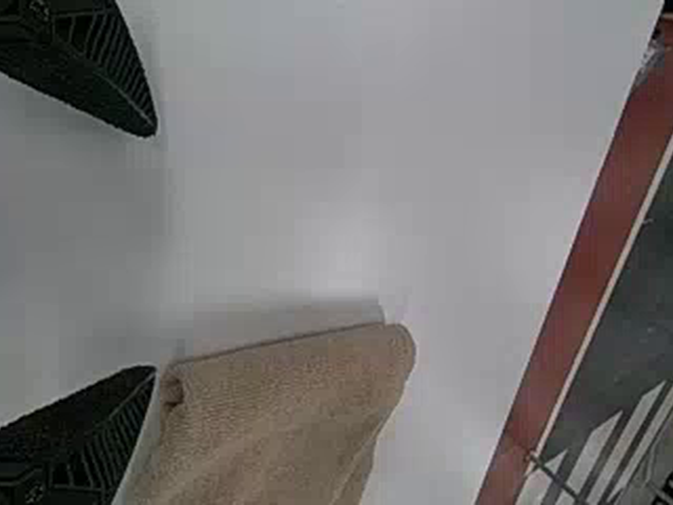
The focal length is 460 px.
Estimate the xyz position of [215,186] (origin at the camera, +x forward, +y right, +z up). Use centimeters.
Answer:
(20.7, -5.5, 3.0)

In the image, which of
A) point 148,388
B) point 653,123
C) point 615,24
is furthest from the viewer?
point 653,123

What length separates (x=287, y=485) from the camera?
311 millimetres

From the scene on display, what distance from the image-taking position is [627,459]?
5084 millimetres

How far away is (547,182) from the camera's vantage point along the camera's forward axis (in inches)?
14.13

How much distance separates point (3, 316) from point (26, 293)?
1.3cm

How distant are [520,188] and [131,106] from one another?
279 millimetres

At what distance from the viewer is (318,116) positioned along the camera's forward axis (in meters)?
0.221

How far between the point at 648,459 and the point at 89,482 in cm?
728.2

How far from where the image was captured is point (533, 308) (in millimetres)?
440

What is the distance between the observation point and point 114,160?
0.180 m

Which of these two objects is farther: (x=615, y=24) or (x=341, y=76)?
(x=615, y=24)

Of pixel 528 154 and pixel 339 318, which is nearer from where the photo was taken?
pixel 339 318

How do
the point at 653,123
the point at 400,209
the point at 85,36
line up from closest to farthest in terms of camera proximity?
the point at 85,36, the point at 400,209, the point at 653,123

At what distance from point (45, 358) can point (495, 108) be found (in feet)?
0.922

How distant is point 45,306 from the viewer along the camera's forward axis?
0.620 ft

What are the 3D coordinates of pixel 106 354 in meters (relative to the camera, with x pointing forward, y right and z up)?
(0.214, -0.109, -0.048)

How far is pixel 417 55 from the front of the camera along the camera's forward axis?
0.237m

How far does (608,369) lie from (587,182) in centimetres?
363.5

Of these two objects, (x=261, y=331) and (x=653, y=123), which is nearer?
(x=261, y=331)

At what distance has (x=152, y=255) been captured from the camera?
205 millimetres

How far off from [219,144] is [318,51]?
0.203 feet

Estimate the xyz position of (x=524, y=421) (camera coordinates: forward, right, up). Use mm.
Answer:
(2865, 1188, -1069)
